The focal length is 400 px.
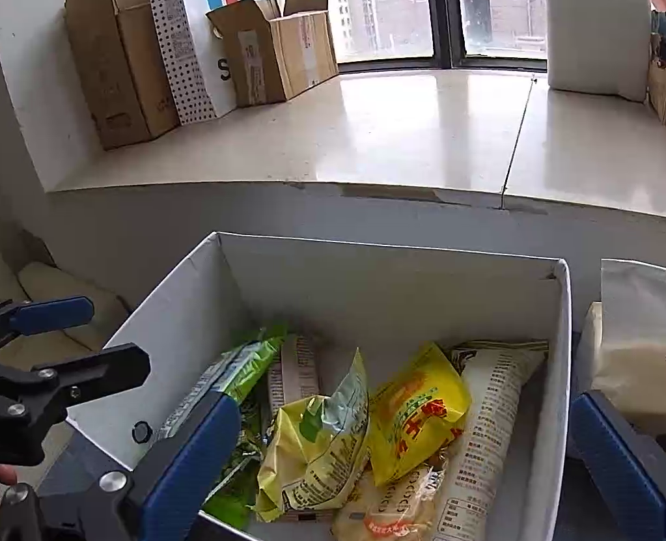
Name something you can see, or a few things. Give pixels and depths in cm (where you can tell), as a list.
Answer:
- white open box (558, 351)
- pale long packet (487, 448): 20.7 cm
- lime-yellow chip bag (310, 448): 20.7 cm
- round cracker pack (389, 527): 18.2 cm
- long green packet (226, 371): 31.3 cm

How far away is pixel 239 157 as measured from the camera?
477mm

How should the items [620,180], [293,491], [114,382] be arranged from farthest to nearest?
[620,180]
[293,491]
[114,382]

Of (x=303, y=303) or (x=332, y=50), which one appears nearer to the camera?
(x=303, y=303)

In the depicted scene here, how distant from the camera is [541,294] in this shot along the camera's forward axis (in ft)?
0.78

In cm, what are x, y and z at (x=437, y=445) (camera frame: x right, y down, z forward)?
(5.7, 10.1, 21.0)

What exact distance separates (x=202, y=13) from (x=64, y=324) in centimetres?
66.2

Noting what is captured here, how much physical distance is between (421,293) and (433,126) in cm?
24.1

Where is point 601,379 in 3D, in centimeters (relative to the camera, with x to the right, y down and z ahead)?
(15.6, 6.5, 19.1)

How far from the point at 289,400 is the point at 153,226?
0.38 meters

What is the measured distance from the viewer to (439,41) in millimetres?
705

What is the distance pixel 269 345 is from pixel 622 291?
266 millimetres

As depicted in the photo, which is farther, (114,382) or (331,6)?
(331,6)

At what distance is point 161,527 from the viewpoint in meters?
0.07

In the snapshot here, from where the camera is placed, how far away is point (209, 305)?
1.142ft

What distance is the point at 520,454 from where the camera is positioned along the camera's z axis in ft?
0.76

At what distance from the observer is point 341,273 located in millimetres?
306

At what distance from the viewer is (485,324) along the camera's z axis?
0.27 meters
